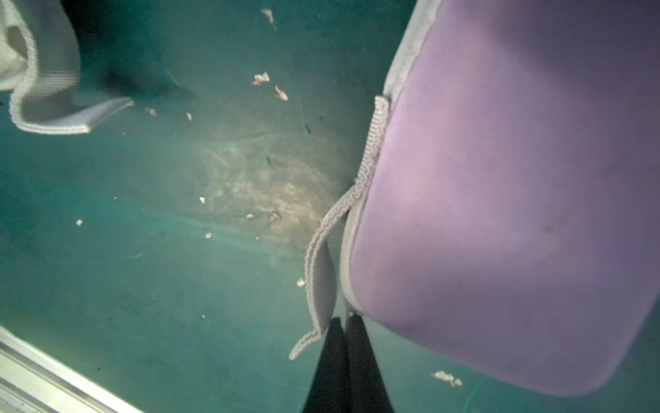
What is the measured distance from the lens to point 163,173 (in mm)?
126

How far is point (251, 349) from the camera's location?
14.7 cm

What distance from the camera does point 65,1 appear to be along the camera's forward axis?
110 millimetres

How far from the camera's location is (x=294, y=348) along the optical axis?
0.14 m

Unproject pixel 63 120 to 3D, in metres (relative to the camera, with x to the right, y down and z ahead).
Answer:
(-0.097, -0.029, 0.100)

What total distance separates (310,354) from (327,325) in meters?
0.05

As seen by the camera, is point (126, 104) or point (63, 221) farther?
point (63, 221)

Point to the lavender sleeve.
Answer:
[539, 185]

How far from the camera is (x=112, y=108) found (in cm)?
10.5

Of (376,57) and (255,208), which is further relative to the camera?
(255,208)

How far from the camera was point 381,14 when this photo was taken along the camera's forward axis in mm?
91

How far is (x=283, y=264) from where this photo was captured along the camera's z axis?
0.421 feet

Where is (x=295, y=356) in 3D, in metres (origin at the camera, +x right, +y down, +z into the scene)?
(-0.017, 0.070, 0.142)

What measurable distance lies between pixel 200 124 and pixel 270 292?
7.8 centimetres

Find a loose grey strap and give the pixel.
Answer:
(320,281)

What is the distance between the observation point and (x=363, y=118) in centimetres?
10.3

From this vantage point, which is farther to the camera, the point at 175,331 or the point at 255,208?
the point at 175,331

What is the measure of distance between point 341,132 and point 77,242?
0.493 feet
